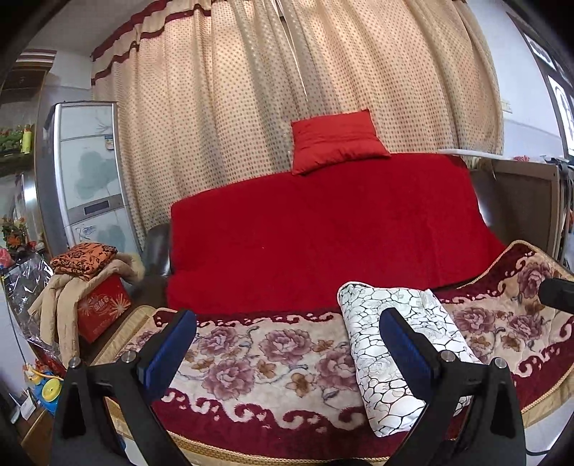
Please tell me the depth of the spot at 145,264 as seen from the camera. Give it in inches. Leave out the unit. 43.1
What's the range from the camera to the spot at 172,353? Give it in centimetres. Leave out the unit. 8.0
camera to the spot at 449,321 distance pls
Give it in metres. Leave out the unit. 0.366
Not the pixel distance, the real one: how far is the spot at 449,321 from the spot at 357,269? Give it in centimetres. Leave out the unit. 38.0
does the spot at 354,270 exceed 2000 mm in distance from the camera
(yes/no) No.
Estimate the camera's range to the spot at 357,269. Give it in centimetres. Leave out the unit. 71.7
